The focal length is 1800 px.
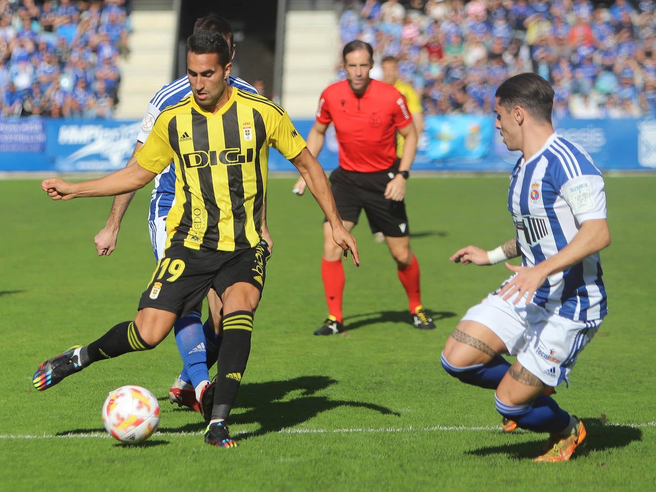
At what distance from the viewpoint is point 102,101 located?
53163 millimetres

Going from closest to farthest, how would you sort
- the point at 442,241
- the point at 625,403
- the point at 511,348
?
the point at 511,348 → the point at 625,403 → the point at 442,241

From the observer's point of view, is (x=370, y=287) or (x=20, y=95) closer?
(x=370, y=287)

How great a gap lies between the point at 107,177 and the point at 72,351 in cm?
92

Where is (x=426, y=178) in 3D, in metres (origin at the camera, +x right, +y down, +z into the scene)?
(2.28, -1.56, 41.71)

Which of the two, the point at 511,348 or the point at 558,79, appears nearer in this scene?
the point at 511,348

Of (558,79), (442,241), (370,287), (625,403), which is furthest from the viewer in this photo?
(558,79)

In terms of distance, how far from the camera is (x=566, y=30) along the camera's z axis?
52587 millimetres

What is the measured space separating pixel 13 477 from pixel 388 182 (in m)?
8.16

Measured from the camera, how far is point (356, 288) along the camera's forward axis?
62.5 feet

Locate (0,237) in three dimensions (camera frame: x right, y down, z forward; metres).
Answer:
(-4.62, -0.13, 25.40)

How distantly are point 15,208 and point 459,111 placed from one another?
63.4ft

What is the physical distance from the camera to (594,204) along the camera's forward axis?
7623 mm

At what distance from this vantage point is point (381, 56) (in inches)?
2086

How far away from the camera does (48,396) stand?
10955 mm

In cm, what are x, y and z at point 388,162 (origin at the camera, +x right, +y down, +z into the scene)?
(53, -74, 1583)

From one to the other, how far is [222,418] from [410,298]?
7256 mm

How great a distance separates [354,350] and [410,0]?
144ft

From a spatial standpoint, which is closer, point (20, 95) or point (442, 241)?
point (442, 241)

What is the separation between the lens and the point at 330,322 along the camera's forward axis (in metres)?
15.1

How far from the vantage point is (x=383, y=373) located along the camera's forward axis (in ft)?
40.6

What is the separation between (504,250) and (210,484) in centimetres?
216

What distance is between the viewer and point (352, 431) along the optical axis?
9.56m
